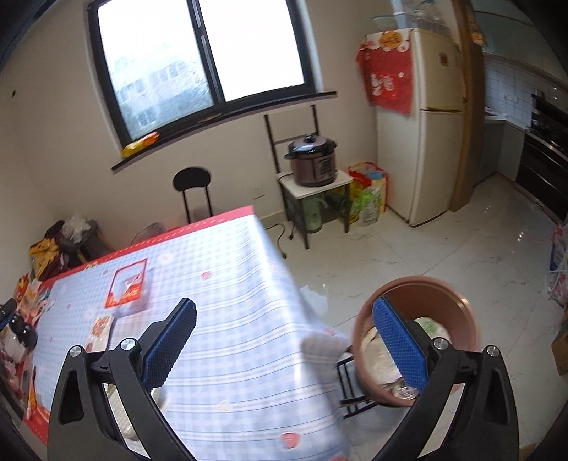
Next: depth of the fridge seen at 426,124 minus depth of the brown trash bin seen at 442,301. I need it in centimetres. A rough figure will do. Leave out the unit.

57

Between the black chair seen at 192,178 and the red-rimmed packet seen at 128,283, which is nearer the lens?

red-rimmed packet

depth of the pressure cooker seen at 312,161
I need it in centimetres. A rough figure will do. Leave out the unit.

113

